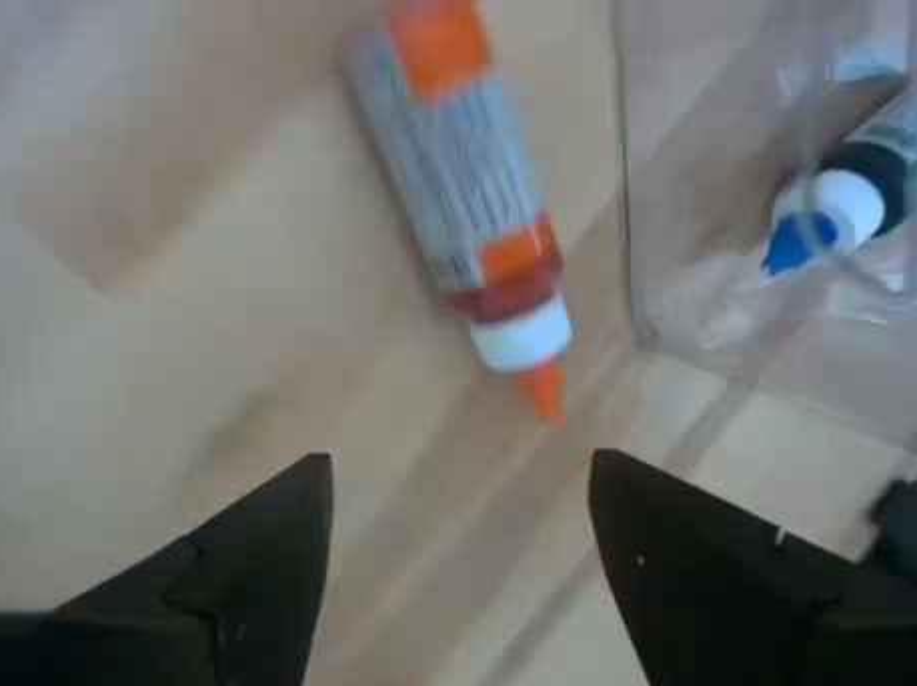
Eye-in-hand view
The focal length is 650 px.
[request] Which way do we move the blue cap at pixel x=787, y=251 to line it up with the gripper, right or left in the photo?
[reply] Left
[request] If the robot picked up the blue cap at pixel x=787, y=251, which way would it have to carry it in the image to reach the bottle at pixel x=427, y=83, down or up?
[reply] Up
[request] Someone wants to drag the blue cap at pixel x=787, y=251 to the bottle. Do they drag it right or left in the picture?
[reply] Left
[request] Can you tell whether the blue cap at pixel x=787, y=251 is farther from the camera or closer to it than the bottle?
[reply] Farther
